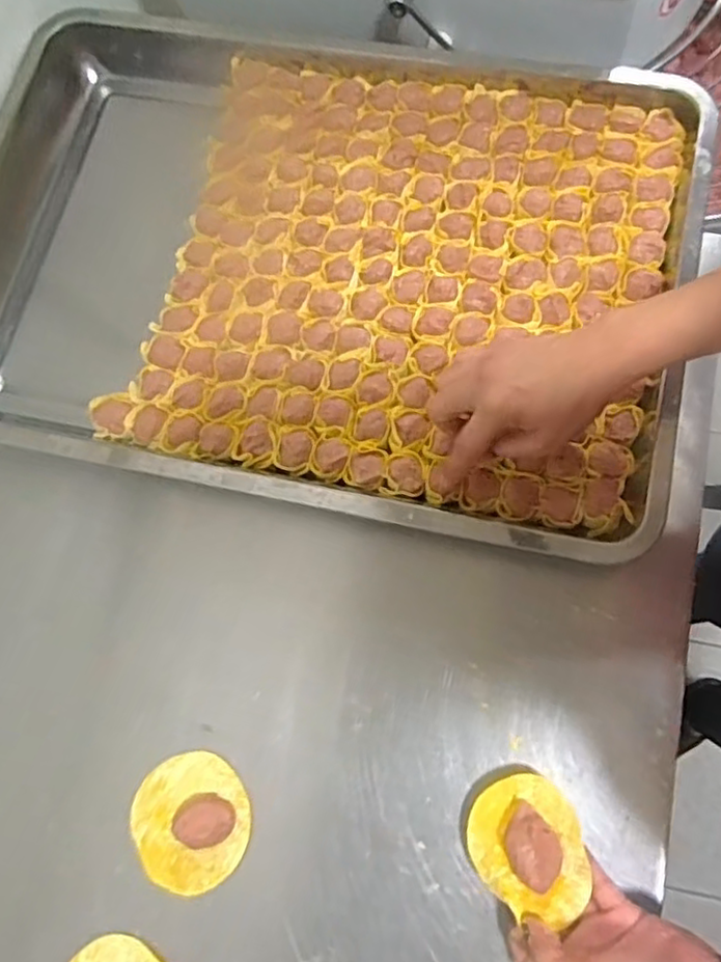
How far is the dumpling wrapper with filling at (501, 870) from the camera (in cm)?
41.9
